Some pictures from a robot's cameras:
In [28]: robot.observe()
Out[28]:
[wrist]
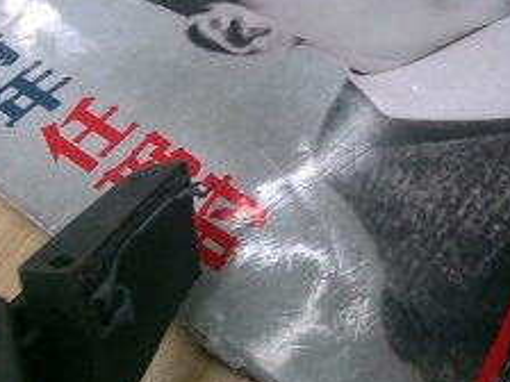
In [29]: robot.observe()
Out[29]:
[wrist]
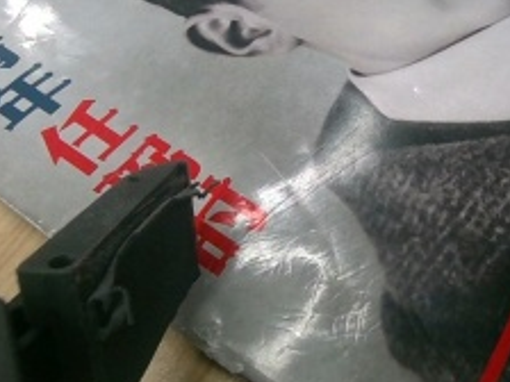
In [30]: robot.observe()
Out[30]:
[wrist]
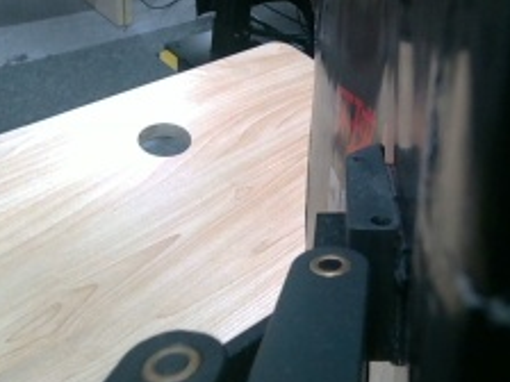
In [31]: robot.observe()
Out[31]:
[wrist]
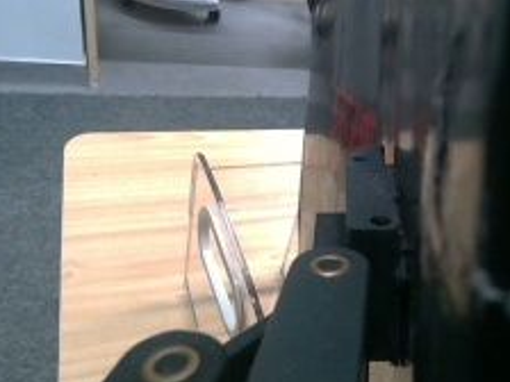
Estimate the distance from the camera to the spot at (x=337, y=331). About 2.5 inches.
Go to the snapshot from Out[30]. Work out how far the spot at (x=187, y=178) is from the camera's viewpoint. About 18.7 inches.
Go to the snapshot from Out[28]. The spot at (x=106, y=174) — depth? About 4.6 inches.
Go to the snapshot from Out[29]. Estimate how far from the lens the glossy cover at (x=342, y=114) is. About 4.5 inches.
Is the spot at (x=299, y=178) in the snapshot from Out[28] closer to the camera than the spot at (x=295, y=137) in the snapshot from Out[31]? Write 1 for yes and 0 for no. 1
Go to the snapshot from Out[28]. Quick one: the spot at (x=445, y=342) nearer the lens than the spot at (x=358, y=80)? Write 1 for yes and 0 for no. 1
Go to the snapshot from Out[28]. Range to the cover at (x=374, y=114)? About 4.4 inches.
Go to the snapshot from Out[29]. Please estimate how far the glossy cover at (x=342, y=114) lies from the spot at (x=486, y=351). About 2.3 inches.
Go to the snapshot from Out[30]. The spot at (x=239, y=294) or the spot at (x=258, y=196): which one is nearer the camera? The spot at (x=239, y=294).
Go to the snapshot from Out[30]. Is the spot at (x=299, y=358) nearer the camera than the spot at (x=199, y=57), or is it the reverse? The spot at (x=299, y=358).
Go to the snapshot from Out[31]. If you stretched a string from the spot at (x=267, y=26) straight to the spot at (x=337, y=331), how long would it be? About 85.5 inches.
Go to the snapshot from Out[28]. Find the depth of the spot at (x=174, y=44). About 5.1 inches.
